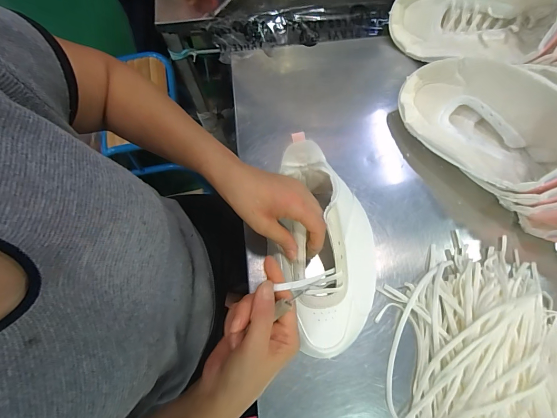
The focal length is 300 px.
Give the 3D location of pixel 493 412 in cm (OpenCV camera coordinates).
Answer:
(22.9, 21.7, 32.5)

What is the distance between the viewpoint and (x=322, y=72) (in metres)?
0.512

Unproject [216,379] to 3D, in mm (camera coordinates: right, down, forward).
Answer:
(-56, 154, 275)

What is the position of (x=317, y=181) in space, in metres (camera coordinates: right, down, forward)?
(0.053, -0.037, 0.412)

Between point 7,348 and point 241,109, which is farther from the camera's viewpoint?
point 241,109

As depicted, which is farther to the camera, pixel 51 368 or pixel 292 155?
pixel 292 155

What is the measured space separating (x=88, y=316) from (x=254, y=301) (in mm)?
126

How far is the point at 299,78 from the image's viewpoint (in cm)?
51.3

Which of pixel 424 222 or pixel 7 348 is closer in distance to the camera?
pixel 7 348

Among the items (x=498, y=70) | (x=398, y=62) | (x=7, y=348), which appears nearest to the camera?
(x=7, y=348)

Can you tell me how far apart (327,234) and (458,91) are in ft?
1.001

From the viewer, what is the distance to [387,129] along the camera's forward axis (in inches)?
18.62

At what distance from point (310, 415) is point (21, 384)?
0.296m

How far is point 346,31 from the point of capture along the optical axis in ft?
1.764

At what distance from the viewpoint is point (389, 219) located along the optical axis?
0.434m

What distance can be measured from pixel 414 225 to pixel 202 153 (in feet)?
0.992

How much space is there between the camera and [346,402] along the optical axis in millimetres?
361

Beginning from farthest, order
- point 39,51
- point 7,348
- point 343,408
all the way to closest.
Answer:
point 343,408 > point 39,51 > point 7,348

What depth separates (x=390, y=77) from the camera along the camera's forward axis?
0.493 meters

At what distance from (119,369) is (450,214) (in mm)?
432

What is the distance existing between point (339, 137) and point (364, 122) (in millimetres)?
48

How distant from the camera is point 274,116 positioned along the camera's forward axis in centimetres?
49.6

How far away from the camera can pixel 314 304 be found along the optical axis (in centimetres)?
35.7
